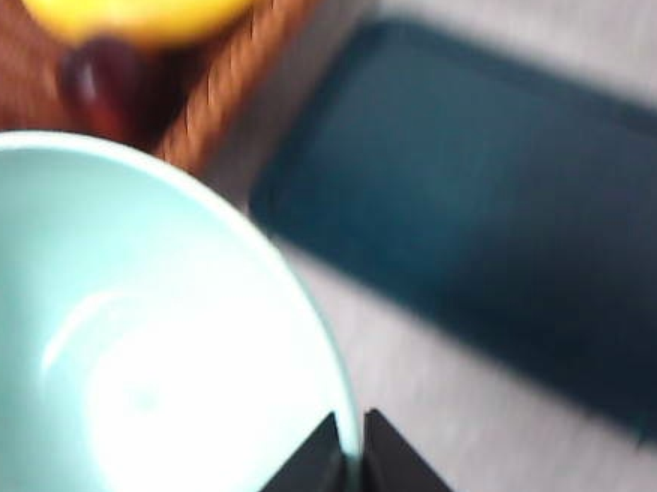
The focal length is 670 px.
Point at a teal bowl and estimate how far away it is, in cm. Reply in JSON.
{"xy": [96, 359], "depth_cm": 16.8}
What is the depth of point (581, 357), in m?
0.325
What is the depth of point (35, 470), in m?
0.166
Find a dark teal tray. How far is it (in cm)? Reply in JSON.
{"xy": [617, 246], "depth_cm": 33.6}
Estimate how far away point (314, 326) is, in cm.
11.1
